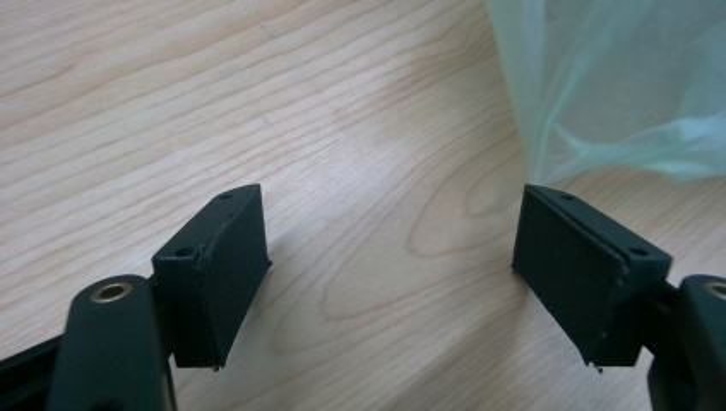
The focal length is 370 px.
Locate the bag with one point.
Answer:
(617, 77)

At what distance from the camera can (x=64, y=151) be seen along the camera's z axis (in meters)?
0.116

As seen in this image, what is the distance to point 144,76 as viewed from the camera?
5.21 inches

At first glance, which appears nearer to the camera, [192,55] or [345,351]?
[345,351]

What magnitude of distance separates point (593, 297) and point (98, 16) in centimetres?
18.9

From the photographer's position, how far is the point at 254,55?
0.458 ft

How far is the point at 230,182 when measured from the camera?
4.51 inches

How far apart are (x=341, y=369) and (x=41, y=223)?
0.094 metres

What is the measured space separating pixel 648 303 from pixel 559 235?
0.76 inches

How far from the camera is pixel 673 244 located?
0.368 feet

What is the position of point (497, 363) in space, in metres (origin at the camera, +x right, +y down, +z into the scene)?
(0.034, 0.040, 0.095)

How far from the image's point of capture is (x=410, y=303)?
10.0cm

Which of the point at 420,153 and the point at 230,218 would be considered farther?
the point at 420,153

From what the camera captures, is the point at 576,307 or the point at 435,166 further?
the point at 435,166

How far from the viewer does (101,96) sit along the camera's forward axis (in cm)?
12.7

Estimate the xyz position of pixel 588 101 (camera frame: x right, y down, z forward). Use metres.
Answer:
(0.079, -0.037, 0.130)

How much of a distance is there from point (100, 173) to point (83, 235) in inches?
0.81

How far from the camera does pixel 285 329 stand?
0.096 meters
